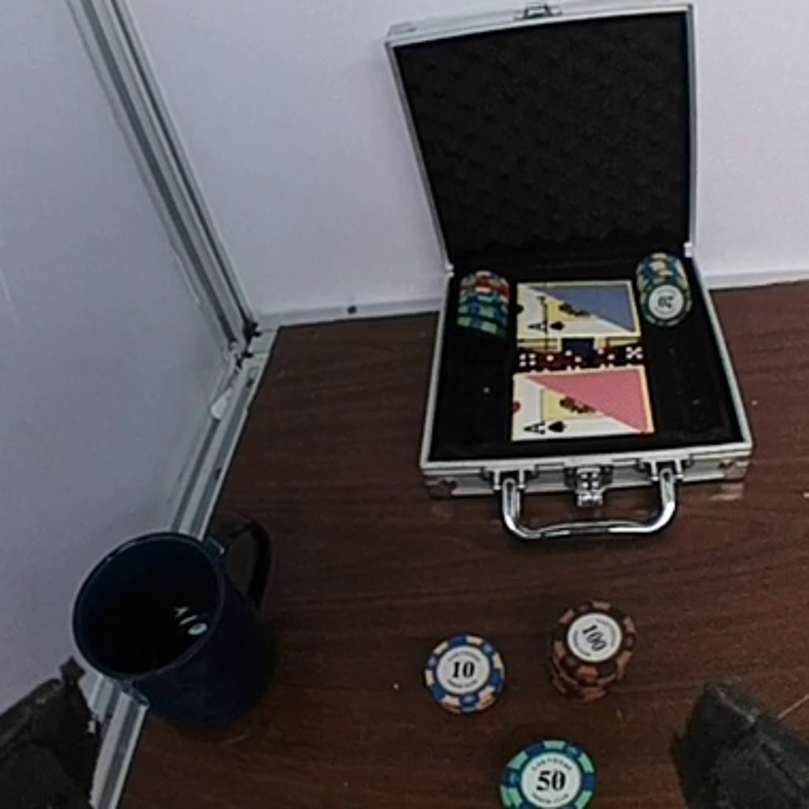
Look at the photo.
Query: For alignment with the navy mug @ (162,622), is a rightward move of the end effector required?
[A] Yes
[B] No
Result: [B]
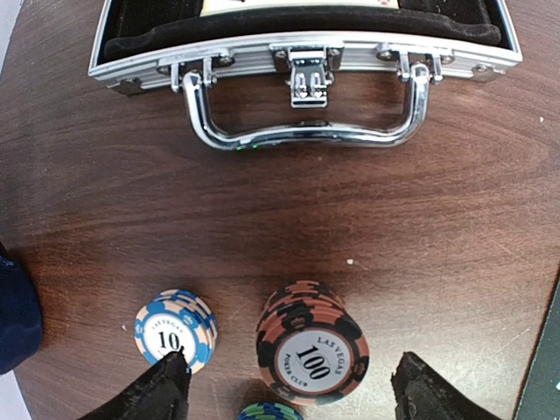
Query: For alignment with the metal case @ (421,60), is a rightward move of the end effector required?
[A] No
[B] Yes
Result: [B]
